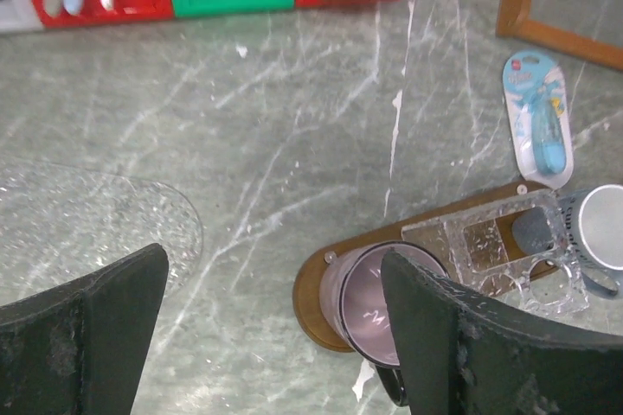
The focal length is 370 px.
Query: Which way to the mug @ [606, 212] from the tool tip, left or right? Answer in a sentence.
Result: To center on the mug @ [606, 212], the arm must translate right.
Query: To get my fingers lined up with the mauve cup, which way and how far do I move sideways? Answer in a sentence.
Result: The lateral shift required before the jaws line up with the mauve cup is 7.0 cm to the right.
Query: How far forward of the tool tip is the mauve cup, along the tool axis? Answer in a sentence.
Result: The approach depth from the fingertips to the mauve cup is about 7.5 cm.
